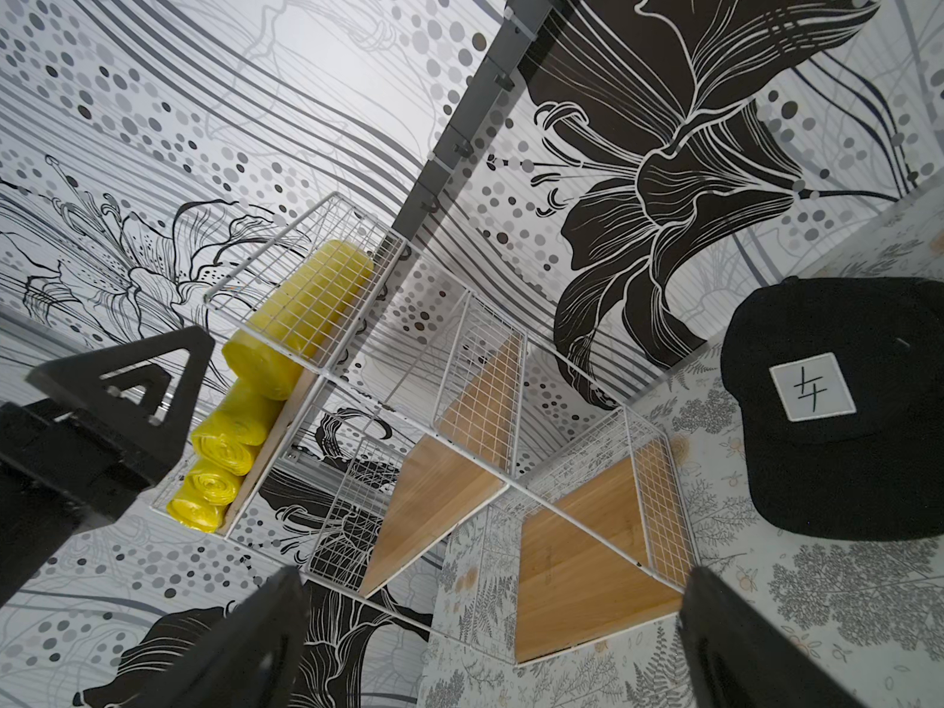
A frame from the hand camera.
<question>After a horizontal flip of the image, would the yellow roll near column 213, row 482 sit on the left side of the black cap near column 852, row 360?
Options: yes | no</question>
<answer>no</answer>
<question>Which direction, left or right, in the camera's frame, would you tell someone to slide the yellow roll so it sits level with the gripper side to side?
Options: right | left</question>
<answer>right</answer>
